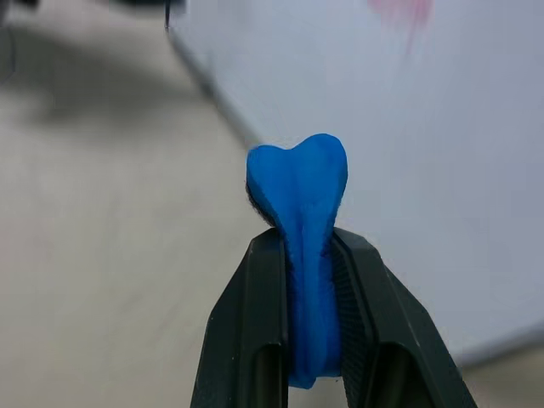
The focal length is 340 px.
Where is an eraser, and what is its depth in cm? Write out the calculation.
Pixel: (305, 212)
Edges: (297, 144), (297, 387)
Size in pixels = 387 - 144 = 243 px
Real size ≈ 6.7 cm
Distance from the camera = focal length * real size / size in pixels = 340 * 6.7 / 243 = 9.4 cm
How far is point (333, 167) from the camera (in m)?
0.094
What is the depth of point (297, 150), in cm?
10.4
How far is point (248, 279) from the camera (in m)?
0.066
